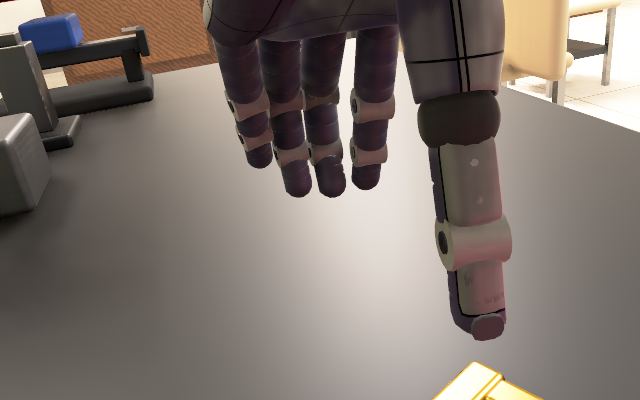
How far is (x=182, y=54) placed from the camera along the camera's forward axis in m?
5.21

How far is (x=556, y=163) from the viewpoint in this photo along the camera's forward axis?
505 mm

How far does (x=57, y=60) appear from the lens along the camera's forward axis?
941mm

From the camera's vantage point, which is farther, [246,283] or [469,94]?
[246,283]

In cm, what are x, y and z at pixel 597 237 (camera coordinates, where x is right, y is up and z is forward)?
(19.4, -2.6, 38.4)

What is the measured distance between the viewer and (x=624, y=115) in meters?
2.64

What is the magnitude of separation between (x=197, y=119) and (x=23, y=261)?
1.279 feet

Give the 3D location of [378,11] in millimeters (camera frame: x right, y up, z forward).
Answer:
(20, 63, 184)

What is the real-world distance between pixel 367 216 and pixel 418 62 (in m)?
0.31

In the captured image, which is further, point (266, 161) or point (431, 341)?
point (431, 341)

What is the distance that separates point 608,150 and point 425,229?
22.0 centimetres

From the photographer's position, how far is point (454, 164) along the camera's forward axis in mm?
148

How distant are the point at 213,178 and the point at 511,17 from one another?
1532 mm

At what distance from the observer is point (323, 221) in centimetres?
46.0

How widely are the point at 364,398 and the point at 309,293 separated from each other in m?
0.10

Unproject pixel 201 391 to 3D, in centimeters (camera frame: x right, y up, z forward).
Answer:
(-6.4, -10.4, 29.8)

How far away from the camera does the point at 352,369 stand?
298mm

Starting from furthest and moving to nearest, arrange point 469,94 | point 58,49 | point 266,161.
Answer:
point 58,49 → point 266,161 → point 469,94

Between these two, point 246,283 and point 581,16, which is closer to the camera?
point 246,283

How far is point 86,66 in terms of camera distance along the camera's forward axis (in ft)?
16.48

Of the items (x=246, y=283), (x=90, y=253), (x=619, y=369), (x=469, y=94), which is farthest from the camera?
(x=90, y=253)

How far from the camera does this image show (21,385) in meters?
0.32

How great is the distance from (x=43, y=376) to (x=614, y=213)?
40.4 centimetres
